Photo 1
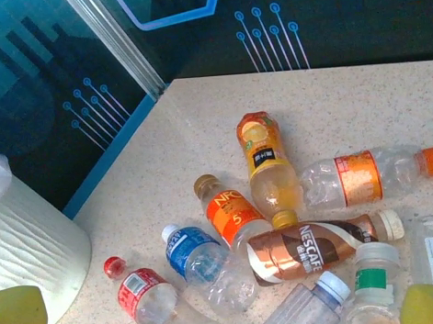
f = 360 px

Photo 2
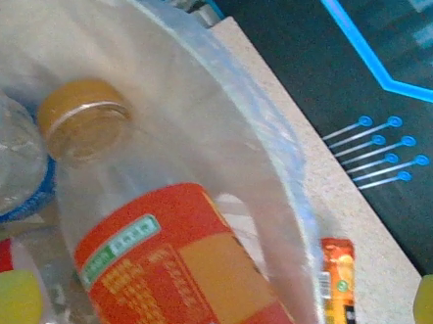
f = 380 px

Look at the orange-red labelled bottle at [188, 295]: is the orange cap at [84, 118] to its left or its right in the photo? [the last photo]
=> Left
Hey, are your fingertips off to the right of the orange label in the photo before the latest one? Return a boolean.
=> False
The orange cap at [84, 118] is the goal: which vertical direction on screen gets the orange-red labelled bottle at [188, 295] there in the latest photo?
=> Up
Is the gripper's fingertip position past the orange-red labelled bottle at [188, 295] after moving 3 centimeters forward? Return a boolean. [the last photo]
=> True
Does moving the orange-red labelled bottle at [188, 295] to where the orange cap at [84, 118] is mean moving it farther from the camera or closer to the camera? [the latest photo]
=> Farther
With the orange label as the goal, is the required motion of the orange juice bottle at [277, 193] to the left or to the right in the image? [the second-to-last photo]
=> Right
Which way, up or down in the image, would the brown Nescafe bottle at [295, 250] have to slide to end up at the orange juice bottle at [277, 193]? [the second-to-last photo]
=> Up
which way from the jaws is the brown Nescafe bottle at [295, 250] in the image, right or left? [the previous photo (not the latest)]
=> Right
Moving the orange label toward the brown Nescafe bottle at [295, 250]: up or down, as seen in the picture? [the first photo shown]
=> Down
